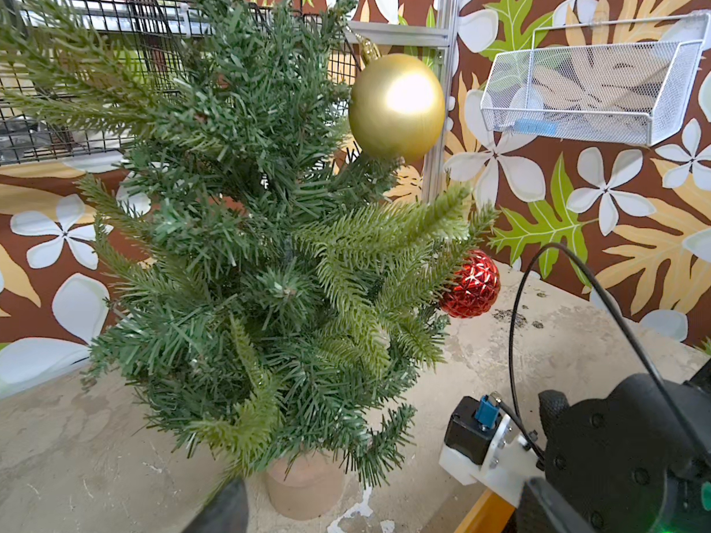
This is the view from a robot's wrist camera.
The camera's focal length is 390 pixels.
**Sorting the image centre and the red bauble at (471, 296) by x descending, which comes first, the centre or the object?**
The object

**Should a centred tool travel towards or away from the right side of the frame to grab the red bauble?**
Towards

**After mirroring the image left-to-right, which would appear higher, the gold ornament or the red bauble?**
The gold ornament

